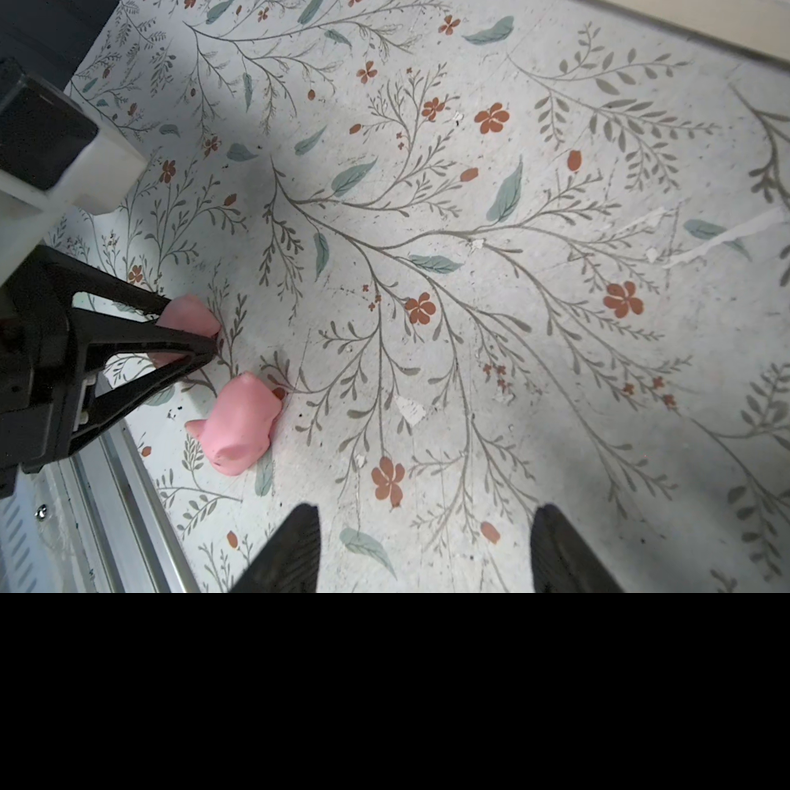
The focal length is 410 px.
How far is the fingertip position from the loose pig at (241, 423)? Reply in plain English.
Around 13.5cm to the loose pig at (241, 423).

